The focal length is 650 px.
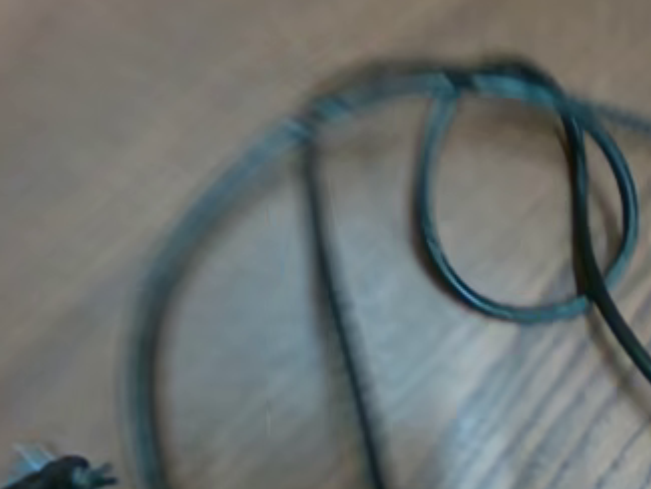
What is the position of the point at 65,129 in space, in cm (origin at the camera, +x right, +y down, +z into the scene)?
(-8.6, -3.8, 22.8)

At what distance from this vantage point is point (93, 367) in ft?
0.668

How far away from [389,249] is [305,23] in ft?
0.291

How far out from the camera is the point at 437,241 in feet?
0.681

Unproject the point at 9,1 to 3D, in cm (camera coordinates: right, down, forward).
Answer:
(-11.1, -8.6, 24.5)

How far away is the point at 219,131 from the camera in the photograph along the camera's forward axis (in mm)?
225

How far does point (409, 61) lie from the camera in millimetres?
229

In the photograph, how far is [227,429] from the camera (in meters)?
0.195

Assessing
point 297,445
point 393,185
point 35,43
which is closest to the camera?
point 297,445

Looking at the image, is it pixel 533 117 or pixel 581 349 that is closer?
pixel 581 349

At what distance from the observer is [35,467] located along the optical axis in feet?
0.642

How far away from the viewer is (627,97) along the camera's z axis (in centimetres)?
22.0

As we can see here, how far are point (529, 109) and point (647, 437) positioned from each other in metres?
0.114

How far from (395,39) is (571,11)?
0.216 feet

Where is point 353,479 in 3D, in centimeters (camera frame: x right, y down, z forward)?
(0.9, 6.9, 18.8)

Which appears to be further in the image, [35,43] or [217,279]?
[35,43]

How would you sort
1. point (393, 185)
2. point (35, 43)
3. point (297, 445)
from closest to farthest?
point (297, 445), point (393, 185), point (35, 43)

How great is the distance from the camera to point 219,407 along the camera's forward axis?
7.76 inches

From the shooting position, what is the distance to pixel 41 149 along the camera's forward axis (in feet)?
0.744

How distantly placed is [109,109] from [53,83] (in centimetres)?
2.2

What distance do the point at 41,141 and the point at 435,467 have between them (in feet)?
0.544

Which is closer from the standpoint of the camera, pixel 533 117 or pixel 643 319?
pixel 643 319
